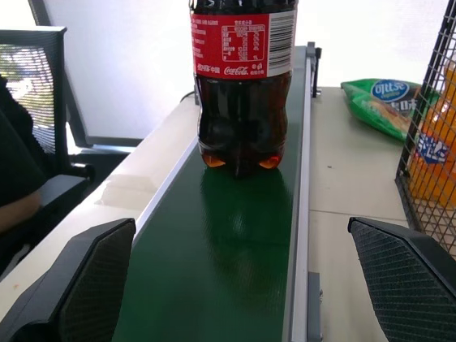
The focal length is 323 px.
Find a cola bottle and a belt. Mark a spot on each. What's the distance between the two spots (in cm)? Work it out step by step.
Cola bottle: at (242, 80), depth ≈ 18.1 cm
Belt: at (231, 267), depth ≈ 14.5 cm
Offset across the image ≈ 9.8 cm
Depth offset = 18.1 − 14.5 = 3.6 cm
Total distance = √(offset across the image² + depth offset²) = √(9.8² + 3.6²) = 10.4 cm
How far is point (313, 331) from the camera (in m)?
0.120
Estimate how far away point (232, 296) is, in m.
0.132
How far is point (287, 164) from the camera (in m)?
0.224
